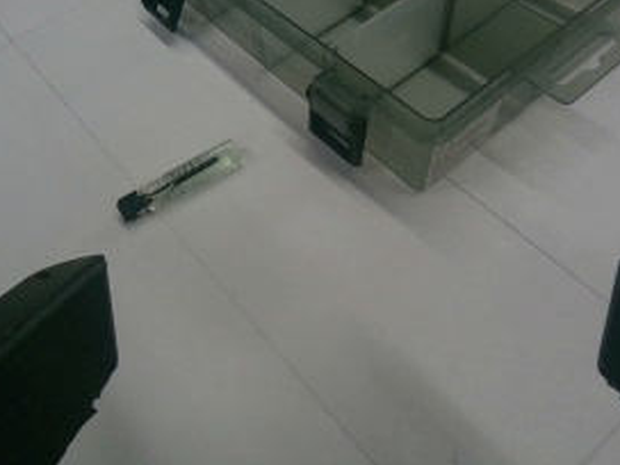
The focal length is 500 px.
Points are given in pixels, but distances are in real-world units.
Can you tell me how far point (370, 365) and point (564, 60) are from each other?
0.409ft

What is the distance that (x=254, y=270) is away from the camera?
18.1 centimetres

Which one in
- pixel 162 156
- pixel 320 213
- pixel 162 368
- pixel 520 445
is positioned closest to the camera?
pixel 520 445

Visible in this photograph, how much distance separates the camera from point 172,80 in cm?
23.2

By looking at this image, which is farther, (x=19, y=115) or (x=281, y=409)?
(x=19, y=115)

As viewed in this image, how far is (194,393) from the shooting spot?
16.1cm

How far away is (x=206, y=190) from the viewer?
0.656 feet

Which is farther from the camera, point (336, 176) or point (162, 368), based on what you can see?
point (336, 176)

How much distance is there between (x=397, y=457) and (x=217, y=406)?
58 millimetres

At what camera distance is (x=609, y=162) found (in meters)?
0.19

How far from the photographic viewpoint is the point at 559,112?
204 mm

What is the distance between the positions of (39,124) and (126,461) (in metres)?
0.15

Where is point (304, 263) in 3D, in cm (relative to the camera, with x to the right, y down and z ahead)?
(-0.2, 1.1, 18.1)

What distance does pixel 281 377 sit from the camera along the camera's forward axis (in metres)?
0.16

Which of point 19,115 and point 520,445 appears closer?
point 520,445

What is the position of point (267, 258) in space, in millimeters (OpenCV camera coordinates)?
(-16, 10, 183)

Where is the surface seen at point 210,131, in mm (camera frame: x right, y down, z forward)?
(-43, -44, 215)

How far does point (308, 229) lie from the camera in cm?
18.7

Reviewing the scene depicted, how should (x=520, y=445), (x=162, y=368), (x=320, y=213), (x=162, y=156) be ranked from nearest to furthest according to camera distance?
(x=520, y=445)
(x=162, y=368)
(x=320, y=213)
(x=162, y=156)

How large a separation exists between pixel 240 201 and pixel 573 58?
13.1cm

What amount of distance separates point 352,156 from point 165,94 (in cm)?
9.8

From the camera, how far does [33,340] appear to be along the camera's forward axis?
0.07m

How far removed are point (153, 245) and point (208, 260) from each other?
2.3 cm
